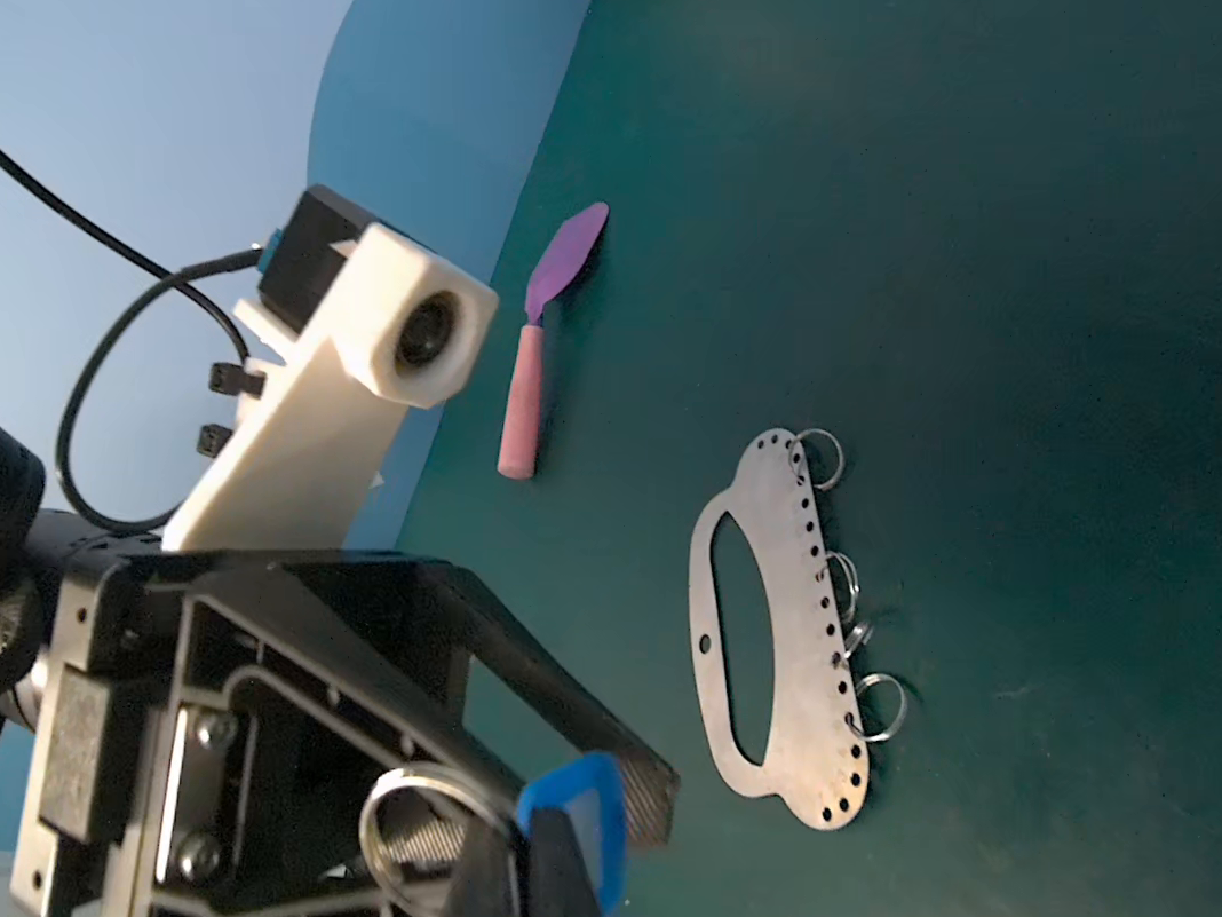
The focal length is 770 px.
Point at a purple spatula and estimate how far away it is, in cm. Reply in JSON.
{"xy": [557, 268], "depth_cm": 57.0}
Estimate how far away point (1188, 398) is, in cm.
21.8
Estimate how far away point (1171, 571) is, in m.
0.210
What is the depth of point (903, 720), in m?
0.260
